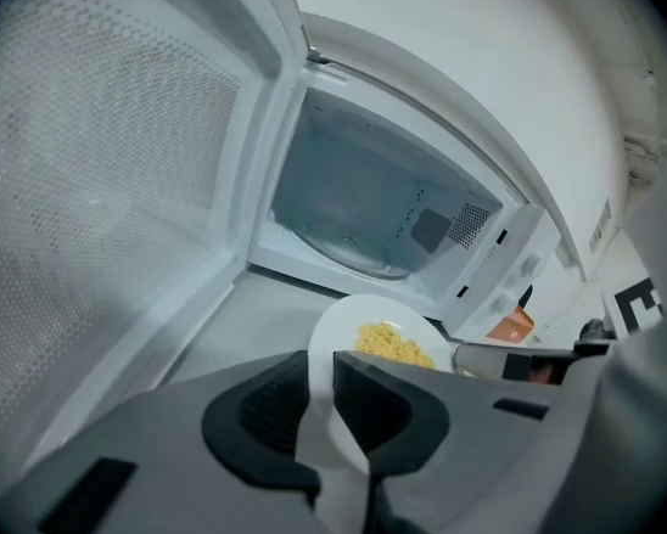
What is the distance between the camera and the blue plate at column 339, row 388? Not in frame.
Find the depth of the plate at column 359, row 322. 15 centimeters.
